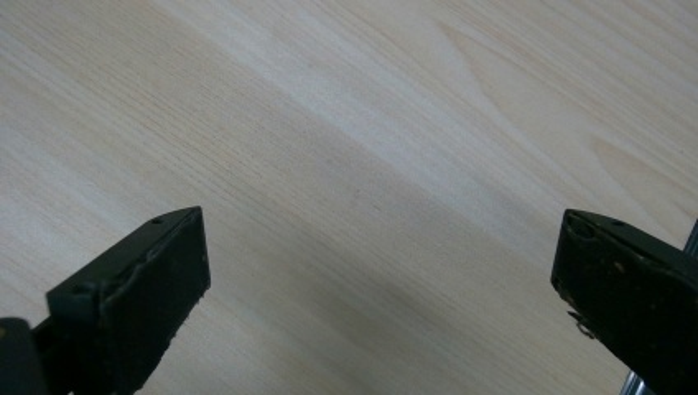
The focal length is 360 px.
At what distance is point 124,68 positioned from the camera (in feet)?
0.471

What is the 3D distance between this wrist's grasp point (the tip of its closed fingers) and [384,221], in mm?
32

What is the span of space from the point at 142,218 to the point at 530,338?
0.520 feet

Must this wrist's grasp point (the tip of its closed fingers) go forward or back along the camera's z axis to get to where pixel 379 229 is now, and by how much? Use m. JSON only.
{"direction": "forward", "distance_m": 0.031}

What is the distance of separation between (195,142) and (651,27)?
0.221 meters

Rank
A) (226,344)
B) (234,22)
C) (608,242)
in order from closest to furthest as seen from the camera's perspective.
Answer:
(608,242) < (226,344) < (234,22)

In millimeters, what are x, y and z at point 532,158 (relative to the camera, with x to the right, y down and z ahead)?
(80, -17, 155)

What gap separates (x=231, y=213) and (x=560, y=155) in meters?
0.142

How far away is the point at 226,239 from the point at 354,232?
0.049m

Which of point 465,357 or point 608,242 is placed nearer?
point 608,242

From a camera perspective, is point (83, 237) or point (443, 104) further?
point (443, 104)

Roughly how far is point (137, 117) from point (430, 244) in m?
0.127

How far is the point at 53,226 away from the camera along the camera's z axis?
131 millimetres

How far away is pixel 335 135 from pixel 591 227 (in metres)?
0.098

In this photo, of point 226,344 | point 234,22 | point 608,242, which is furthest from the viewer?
point 234,22

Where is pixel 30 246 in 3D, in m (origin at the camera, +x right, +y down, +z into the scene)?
(-0.115, 0.018, 0.129)

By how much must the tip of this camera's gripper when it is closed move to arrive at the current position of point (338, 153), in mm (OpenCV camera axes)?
(-13, -24, 34)

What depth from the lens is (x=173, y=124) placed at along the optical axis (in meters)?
0.142

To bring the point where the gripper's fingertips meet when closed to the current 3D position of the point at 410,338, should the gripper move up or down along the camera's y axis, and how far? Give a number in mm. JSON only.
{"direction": "down", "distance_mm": 48}

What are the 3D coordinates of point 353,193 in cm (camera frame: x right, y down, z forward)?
(0.2, -0.1, 14.5)

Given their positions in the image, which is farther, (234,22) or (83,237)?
(234,22)

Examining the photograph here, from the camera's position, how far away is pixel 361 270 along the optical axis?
140 millimetres

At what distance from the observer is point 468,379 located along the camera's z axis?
13.7 centimetres

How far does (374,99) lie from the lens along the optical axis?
15.3cm

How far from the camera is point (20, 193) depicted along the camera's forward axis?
0.132 metres

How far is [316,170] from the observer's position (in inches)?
5.70

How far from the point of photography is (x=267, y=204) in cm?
14.0
